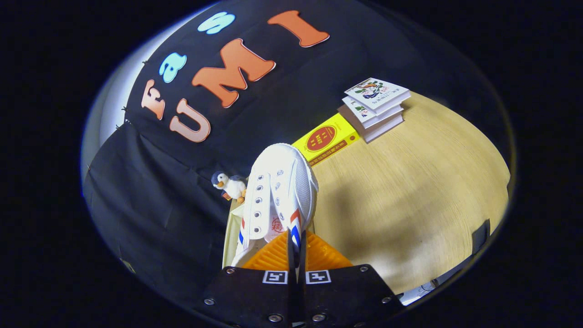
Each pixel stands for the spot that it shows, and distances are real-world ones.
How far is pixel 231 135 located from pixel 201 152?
11.81 inches

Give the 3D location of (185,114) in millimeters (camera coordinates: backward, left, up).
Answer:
(-632, 648, 370)

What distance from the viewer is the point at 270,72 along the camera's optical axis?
0.525m

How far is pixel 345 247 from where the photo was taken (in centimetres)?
29.3

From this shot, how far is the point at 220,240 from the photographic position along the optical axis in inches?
36.92

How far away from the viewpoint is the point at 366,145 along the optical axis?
0.420m

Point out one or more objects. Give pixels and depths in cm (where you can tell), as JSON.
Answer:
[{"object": "wooden table", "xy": [410, 195], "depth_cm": 25.5}, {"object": "white canvas shoe", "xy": [278, 191]}, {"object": "small plush penguin", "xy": [230, 186], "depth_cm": 71.2}, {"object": "yellow book", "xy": [325, 139], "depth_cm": 52.2}]

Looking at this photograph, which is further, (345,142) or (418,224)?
(345,142)

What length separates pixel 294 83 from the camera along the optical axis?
1.891ft

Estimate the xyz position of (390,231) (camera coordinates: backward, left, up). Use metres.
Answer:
(-0.246, -0.196, -0.149)

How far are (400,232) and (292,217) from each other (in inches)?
10.23

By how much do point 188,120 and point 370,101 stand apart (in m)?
0.924

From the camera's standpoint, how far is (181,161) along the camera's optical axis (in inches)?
35.48

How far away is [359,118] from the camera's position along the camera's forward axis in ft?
1.372

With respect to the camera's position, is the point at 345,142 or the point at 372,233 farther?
the point at 345,142

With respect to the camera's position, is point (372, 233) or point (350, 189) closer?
point (372, 233)

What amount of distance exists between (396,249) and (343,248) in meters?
0.130

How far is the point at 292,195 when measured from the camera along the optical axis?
5.35 inches
